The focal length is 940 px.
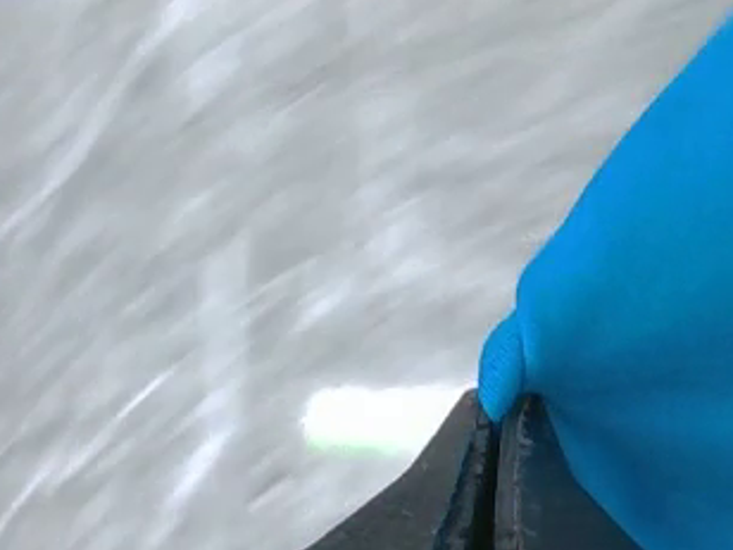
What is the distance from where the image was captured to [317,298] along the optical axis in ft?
1.51

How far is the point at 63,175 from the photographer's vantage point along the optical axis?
56.7cm

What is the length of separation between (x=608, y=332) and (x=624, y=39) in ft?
0.97

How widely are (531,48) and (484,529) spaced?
1.170 feet

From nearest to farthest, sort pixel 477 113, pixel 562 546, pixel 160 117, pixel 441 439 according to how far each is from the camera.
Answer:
pixel 562 546 → pixel 441 439 → pixel 477 113 → pixel 160 117

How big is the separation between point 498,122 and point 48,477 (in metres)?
0.31

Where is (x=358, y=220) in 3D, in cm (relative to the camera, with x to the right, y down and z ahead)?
(-0.2, -2.6, 45.6)

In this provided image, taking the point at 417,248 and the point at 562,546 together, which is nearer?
the point at 562,546

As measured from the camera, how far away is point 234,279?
0.49m

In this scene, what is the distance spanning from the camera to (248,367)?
18.68 inches

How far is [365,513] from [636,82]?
33.8 centimetres

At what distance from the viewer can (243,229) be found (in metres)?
0.49

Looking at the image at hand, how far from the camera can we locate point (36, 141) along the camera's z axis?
0.58 metres

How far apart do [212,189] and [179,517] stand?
0.17 m

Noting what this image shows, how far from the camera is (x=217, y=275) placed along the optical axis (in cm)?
49.5

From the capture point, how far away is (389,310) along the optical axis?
0.44 meters

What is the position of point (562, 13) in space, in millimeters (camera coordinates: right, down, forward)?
(89, -119, 418)

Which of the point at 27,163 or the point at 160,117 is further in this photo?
the point at 27,163

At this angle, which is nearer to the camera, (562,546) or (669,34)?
(562,546)

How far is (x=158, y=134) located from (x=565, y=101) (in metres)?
0.23

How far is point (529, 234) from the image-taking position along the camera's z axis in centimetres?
40.8

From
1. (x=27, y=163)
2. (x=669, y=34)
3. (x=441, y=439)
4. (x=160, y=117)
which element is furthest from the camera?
(x=27, y=163)

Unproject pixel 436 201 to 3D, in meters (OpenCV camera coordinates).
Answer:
(0.033, -0.034, 0.435)
